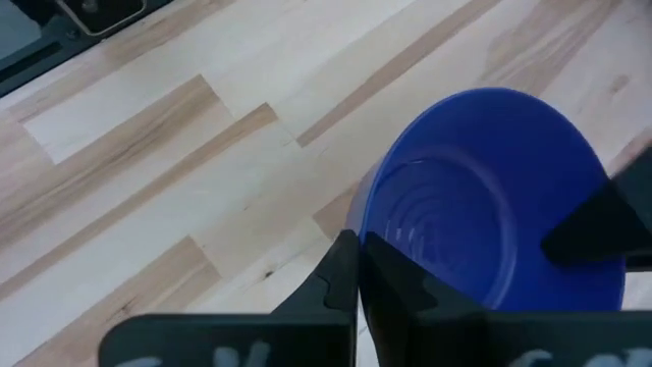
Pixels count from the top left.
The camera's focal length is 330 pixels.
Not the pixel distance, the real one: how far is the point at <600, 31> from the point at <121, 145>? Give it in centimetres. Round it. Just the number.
43

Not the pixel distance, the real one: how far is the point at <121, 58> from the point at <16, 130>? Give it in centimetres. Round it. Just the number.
8

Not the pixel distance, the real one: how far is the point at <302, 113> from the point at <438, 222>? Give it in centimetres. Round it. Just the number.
14

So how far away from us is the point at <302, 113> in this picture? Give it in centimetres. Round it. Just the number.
25

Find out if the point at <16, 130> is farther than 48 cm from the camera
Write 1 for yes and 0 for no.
0

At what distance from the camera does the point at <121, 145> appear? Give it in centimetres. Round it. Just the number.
22

